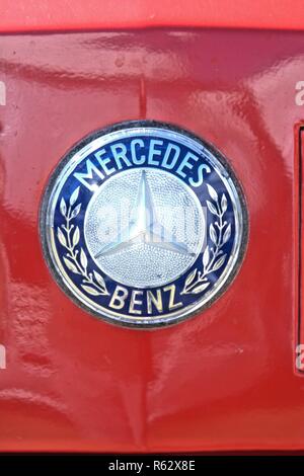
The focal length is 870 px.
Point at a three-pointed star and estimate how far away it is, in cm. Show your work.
Location: (144, 227)
Opposite edges: (141, 242), (145, 171)
Span in pixels = √((145 − 141)² + (242 − 171)²) = 71 px
Actual span ≈ 3.1 cm
Depth = focal length × actual span ÷ span in pixels = 870 × 3.1 ÷ 71 = 38.0 cm
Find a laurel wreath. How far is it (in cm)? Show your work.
Location: (74, 251)
Opposite edges: (62, 197), (92, 295)
Span in pixels = √((92 − 62)² + (295 − 197)²) = 102 px
Actual span ≈ 4.5 cm
Depth = focal length × actual span ÷ span in pixels = 870 × 4.5 ÷ 102 = 38.4 cm
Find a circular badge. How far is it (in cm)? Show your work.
Location: (144, 224)
Opposite edges: (43, 204), (245, 244)
Span in pixels = √((245 − 43)² + (244 − 204)²) = 206 px
Actual span ≈ 9.0 cm
Depth = focal length × actual span ÷ span in pixels = 870 × 9.0 ÷ 206 = 38.0 cm
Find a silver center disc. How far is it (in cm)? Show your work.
Location: (144, 227)
Opposite edges: (84, 230), (205, 225)
Span in pixels = √((205 − 84)² + (230 − 225)²) = 121 px
Actual span ≈ 5.2 cm
Depth = focal length × actual span ÷ span in pixels = 870 × 5.2 ÷ 121 = 37.4 cm
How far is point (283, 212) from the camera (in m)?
0.39
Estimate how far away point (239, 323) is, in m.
0.39
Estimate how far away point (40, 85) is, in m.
0.38
